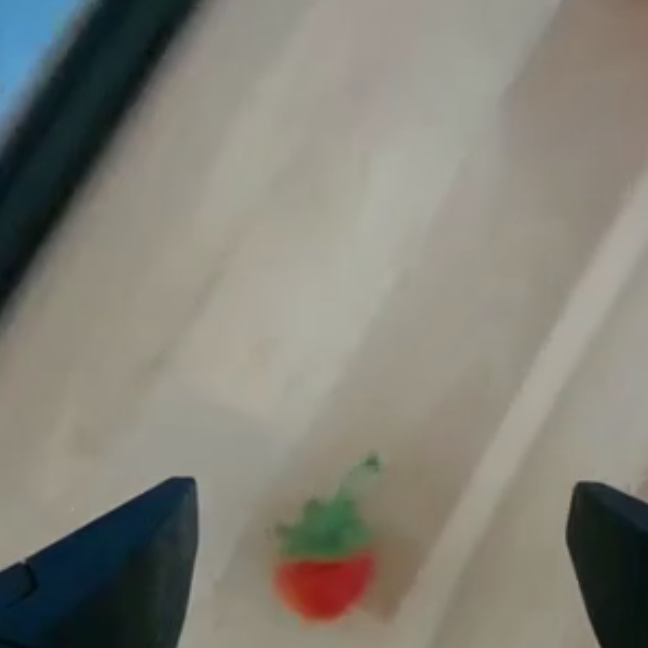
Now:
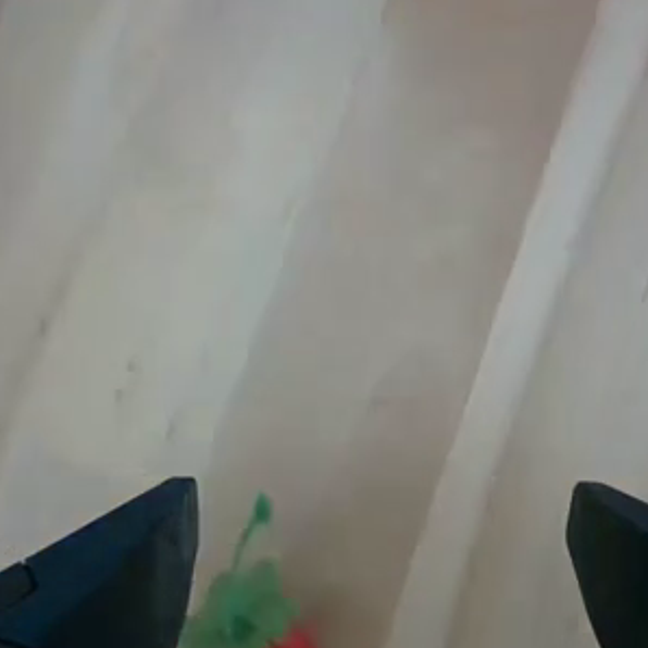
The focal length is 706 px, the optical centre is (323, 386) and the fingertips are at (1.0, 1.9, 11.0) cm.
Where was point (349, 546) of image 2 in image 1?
[410, 496]
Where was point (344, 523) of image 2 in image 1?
[408, 479]
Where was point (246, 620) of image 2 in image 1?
[336, 533]
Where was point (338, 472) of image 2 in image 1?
[411, 442]
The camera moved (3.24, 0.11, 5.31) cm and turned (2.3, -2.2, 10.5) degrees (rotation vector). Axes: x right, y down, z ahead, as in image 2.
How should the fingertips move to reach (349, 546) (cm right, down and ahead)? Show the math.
In image 1: (410, 496)
Lens distortion: small
Corrected for the turn = (410, 496) rotated by (-2.3, 2.2, -10.5) degrees = (460, 505)
Shift in x = 460 - 349 = 111 px
Pixels from centre = 460 - 323 = 137 px
Depth = (focal length · move right - pixels from centre · move ahead) / shift = (706 · 3.24 - 137 · 5.31) / 111 = (2287.44 - 727.47) / 111 = 1559.97 / 111 = 14.1 cm
Right of the camera = (x - centre x) · depth / focal length = (349 - 323) · 14.1 / 706 = 0.5 cm
Down from the camera = (y - centre y) · depth / focal length = (546 - 386) · 14.1 / 706 = 3.2 cm
Offset = (right, down, depth) - fingertips = (0.5, 3.2, 14.1) - (1.0, 1.9, 11.0) = (-0.5, 1.3, 3.1) cm
Between the fingers? no
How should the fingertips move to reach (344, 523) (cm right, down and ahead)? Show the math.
In image 1: (408, 479)
Lens distortion: small
Corrected for the turn = (408, 479) rotated by (-2.3, 2.2, -10.5) degrees = (454, 489)
Shift in x = 454 - 344 = 110 px
Pixels from centre = 454 - 323 = 131 px
Depth = (focal length · move right - pixels from centre · move ahead) / shift = (706 · 3.24 - 131 · 5.31) / 110 = (2287.44 - 695.61) / 110 = 1591.83 / 110 = 14.5 cm
Right of the camera = (x - centre x) · depth / focal length = (344 - 323) · 14.5 / 706 = 0.4 cm
Down from the camera = (y - centre y) · depth / focal length = (523 - 386) · 14.5 / 706 = 2.8 cm
Offset = (right, down, depth) - fingertips = (0.4, 2.8, 14.5) - (1.0, 1.9, 11.0) = (-0.6, 0.9, 3.5) cm
Between the fingers? no
